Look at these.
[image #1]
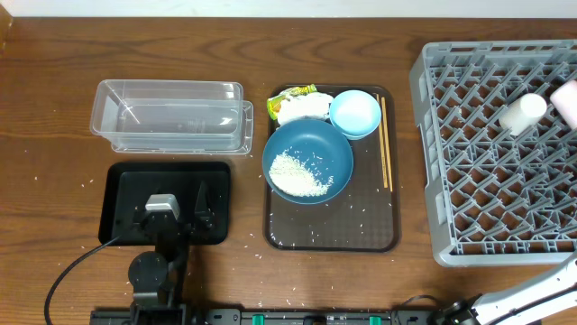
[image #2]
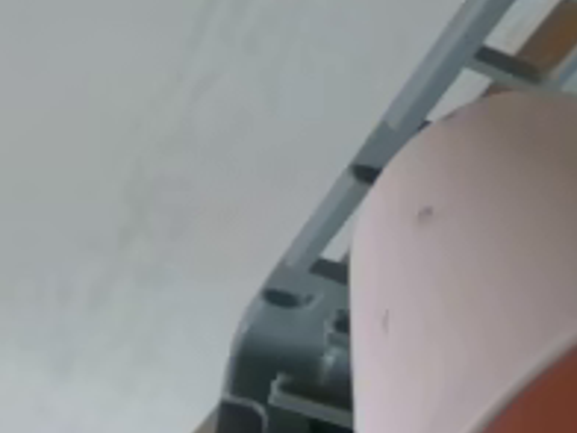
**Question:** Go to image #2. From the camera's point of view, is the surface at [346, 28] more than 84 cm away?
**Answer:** nope

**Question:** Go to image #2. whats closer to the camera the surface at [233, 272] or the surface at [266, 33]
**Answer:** the surface at [266, 33]

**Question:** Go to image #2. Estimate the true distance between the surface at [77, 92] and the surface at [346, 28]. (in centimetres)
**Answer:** around 17.2 cm

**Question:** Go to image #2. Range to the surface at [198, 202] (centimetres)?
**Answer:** around 64.8 cm

